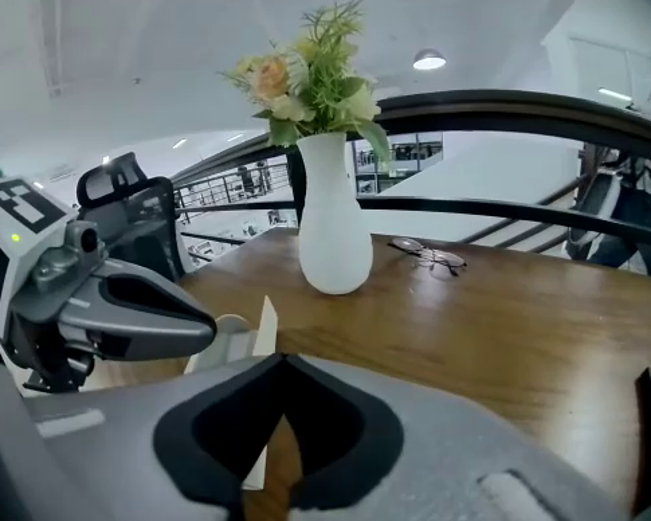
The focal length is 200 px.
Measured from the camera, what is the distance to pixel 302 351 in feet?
0.654

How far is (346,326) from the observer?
0.226m

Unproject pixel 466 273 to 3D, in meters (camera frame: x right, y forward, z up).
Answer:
(0.214, 0.288, -0.019)

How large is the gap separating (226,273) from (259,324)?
18.3cm

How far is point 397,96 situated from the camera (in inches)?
13.78

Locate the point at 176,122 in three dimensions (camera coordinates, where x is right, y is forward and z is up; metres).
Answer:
(-2.941, 2.973, 2.903)

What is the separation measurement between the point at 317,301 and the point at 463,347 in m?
0.177

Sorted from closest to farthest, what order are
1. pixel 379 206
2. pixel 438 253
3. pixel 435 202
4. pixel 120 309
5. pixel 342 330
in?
pixel 120 309 → pixel 342 330 → pixel 438 253 → pixel 435 202 → pixel 379 206

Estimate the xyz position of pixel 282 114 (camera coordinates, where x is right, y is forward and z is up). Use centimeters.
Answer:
(-3.5, 16.3, 13.7)

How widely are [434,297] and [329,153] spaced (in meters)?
0.215

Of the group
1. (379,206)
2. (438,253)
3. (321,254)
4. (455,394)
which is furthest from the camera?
(379,206)

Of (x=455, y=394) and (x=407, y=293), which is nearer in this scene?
(x=455, y=394)

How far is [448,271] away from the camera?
0.297 meters

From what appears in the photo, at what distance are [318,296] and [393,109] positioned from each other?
1.309ft

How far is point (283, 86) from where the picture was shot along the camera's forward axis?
134 millimetres

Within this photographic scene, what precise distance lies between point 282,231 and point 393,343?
1.430ft

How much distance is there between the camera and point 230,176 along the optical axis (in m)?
4.847

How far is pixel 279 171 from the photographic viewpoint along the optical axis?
5.527 metres

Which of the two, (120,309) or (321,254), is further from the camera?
(321,254)

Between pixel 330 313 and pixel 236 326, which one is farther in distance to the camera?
pixel 330 313

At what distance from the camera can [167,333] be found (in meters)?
0.097

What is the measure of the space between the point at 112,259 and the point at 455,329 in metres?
0.340

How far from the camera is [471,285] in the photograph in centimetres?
26.2
